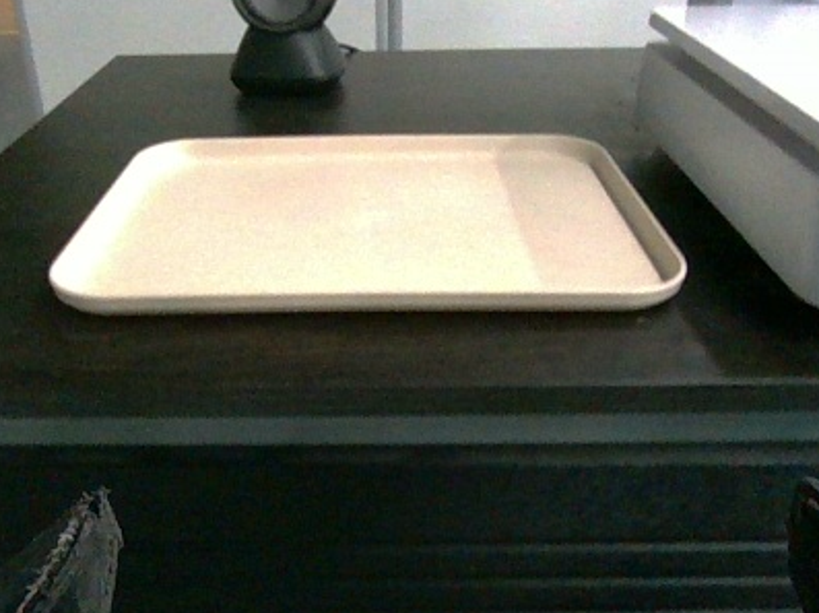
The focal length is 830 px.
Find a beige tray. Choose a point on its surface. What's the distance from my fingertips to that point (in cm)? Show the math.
Where the fingertips would meet: at (447, 517), depth ≈ 10.0 cm
Beige tray: at (293, 223), depth ≈ 47.7 cm
Forward = object depth − fingertip depth = 47.7 − 10.0 = 37.7 cm
Right of the fingertips ≈ -5.6 cm
Down from the fingertips ≈ -8.3 cm
Distance = √(forward² + right² + down²) = √(37.7² + (-5.6)² + (-8.3)²) = 39.0 cm
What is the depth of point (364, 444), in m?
0.353
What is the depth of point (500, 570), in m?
0.368
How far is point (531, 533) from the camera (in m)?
0.361
